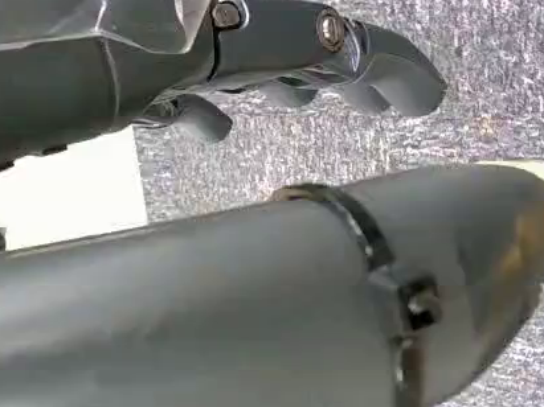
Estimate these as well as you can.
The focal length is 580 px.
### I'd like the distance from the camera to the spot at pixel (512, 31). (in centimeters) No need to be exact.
I'd say 57 cm.

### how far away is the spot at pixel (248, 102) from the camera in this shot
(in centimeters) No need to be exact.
I'd estimate 87 cm.

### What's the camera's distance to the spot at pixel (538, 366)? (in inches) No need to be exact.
It's roughly 24 in from the lens.

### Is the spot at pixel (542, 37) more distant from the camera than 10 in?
yes

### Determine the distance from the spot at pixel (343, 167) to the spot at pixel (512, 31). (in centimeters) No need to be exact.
Close to 27 cm.

